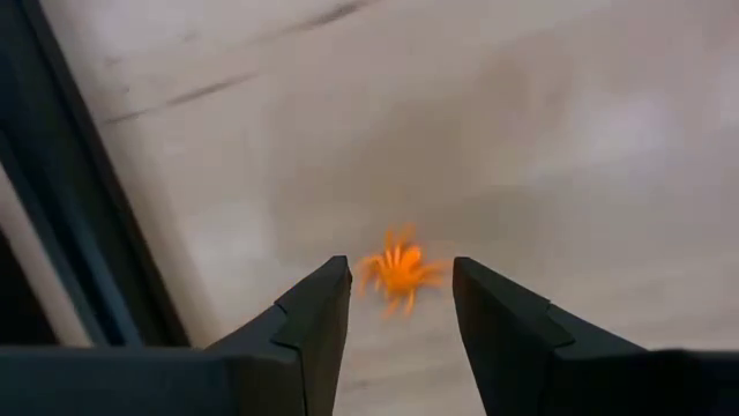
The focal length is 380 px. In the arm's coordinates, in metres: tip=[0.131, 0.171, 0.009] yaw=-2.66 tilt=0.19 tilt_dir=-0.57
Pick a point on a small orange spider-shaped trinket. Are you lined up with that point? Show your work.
Small orange spider-shaped trinket: at (398, 274)
Going straight down, the gripper lands at: (407, 253)
Gap right in the picture ~ -0.003 m
Gap up in the picture ~ -0.008 m
Picture right, in the arm's axes = (cos(yaw), sin(yaw)) = (cos(-2.66), sin(-2.66)) = (-0.886, -0.463)
Picture up, in the arm's axes = (-sin(yaw), cos(yaw)) = (0.463, -0.886)
Move = gap right * picture right + gap up * picture up = -0.003 * (-0.886, -0.463) + (-0.008) * (0.463, -0.886) = (-0.001, 0.008) m
Goal = tip + move = (0.131, 0.171) + (-0.001, 0.008) = (0.130, 0.179) m
Distance to move = sqrt((-0.001)**2 + 0.008**2) = 0.008 m
Lined up (within 0.02 m)? 0.008 < 0.02, so yes
